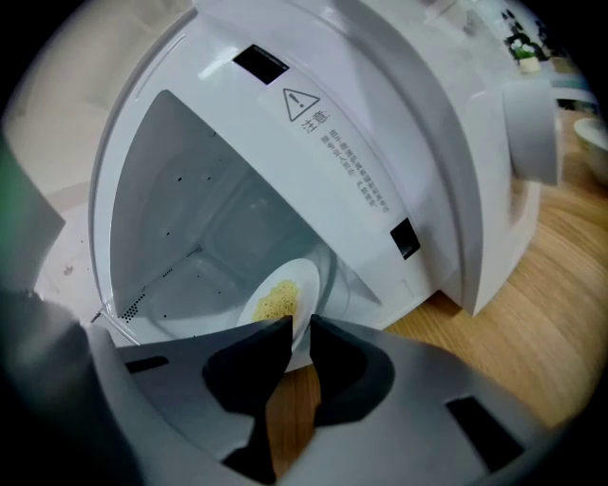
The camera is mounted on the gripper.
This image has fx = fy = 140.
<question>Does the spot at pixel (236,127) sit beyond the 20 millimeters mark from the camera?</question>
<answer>Yes.</answer>
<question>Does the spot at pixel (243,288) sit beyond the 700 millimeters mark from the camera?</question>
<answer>No.</answer>
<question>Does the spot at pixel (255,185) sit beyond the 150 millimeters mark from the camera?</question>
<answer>Yes.</answer>
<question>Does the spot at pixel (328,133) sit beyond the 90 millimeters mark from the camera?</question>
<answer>No.</answer>
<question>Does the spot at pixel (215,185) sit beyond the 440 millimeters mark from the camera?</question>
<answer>No.</answer>
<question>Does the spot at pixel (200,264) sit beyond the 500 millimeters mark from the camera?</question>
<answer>No.</answer>
